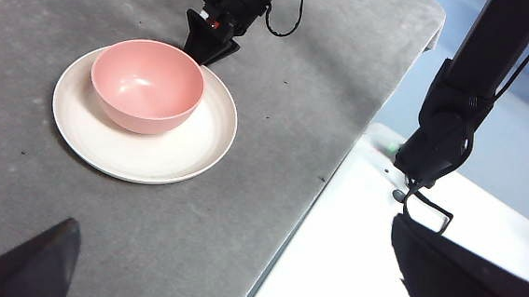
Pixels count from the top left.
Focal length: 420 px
(1) How far from the tips of my gripper is the plate near (x=175, y=155)? A rough figure will do.
Solution: 14 in
(2) Give the along-axis distance from the fingertip plane to the bowl near (x=148, y=84). A rough figure will do.
Solution: 15 in
(3) Which side of the fingers is the bowl near (x=148, y=84) on, and how far over? A rough figure will do.
Solution: 4 in to the left
